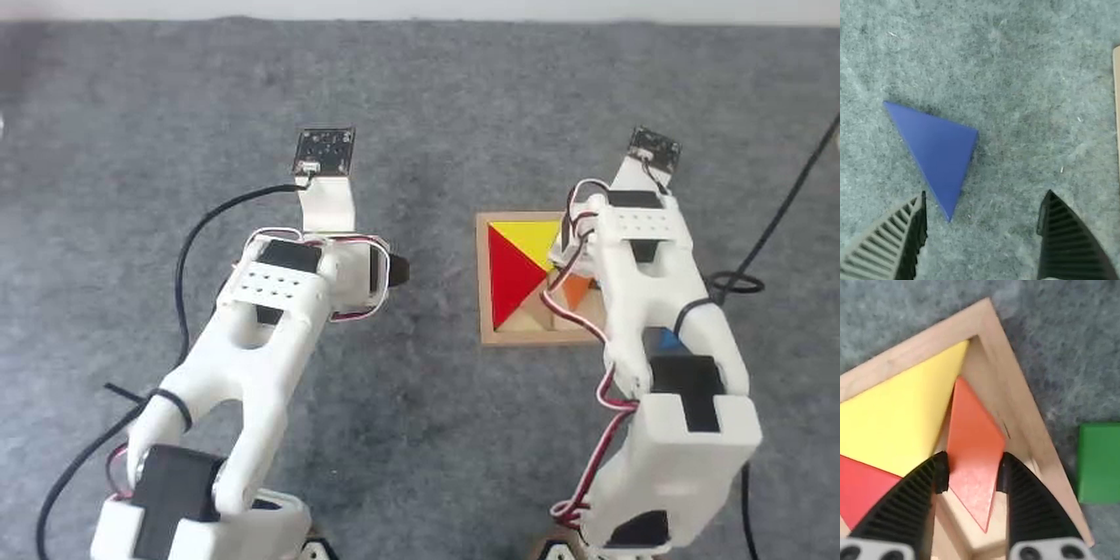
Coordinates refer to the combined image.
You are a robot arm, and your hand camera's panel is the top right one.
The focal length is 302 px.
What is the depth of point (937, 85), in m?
0.155
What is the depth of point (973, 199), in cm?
15.9
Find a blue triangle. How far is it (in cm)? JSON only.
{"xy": [935, 149], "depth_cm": 14.6}
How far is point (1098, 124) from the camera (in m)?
0.166
